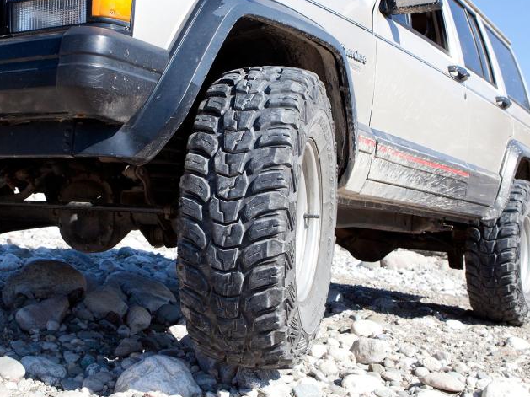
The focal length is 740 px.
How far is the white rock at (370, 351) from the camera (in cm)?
305.1
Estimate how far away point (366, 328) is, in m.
3.580
